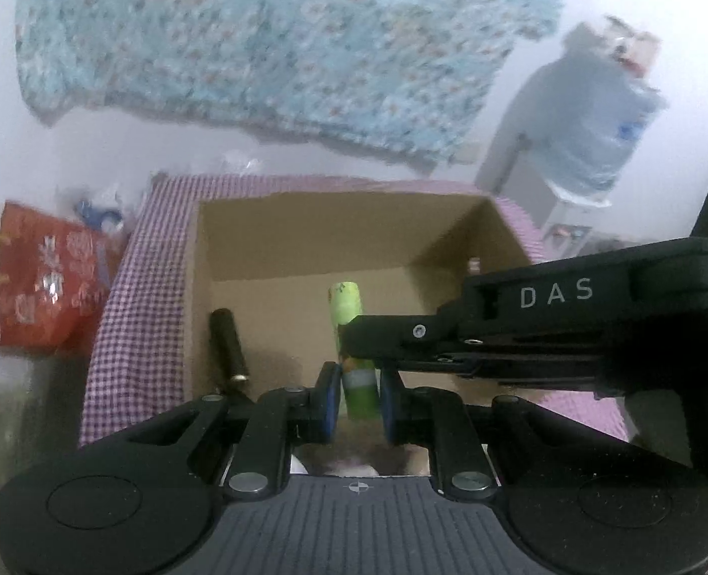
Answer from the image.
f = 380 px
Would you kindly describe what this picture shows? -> A black gripper holds a light green tube over an open cardboard box on a checked cloth, with a red bag, a floral cloth and a water jug in the background.
Checking: how far is the red bag at (48,290) from my camera right now? -> 54.7 cm.
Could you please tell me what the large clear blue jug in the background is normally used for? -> It is normally used to hold drinking water for a dispenser.
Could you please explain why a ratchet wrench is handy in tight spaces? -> It can keep turning a fastener with short back-and-forth strokes, without being lifted off and repositioned.
Tell me the distance from the viewpoint to the small green tube at (344,305). -> 16.1 cm, roughly.
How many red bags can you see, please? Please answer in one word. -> One
